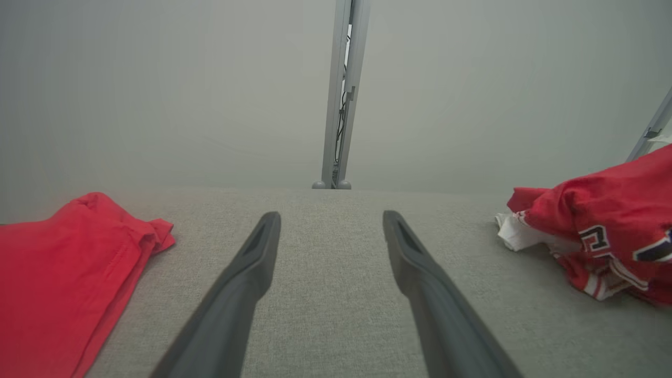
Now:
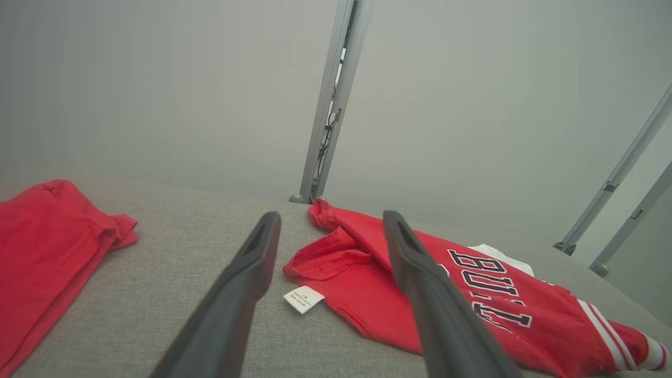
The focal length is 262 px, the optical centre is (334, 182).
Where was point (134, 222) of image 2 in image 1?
[170, 226]
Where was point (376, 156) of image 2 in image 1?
[395, 133]
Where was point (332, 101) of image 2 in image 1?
[343, 81]
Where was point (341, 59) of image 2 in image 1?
[348, 36]
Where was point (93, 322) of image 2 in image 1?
[147, 326]
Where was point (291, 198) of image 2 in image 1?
[313, 185]
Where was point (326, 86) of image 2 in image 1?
[336, 71]
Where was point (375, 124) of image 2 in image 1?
[391, 99]
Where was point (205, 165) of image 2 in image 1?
[226, 164]
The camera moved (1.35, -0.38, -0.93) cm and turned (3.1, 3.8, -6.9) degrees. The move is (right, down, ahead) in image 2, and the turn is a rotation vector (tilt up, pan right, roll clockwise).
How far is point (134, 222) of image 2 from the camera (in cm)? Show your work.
Match in image 1: (170, 226)
Lens distortion: small
Without the rotation = (170, 226) rotated by (-3.1, -3.8, 6.9) degrees = (138, 221)
Parallax in x = 138 - 134 = 4 px, too small to triangulate
Depth ≈ 26.5 cm
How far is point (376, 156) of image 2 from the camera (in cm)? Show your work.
Match in image 1: (395, 133)
Lens distortion: small
Without the rotation = (395, 133) rotated by (-3.1, -3.8, 6.9) degrees = (381, 155)
Parallax in x = 381 - 376 = 5 px, too small to triangulate
Depth ≈ 74.0 cm
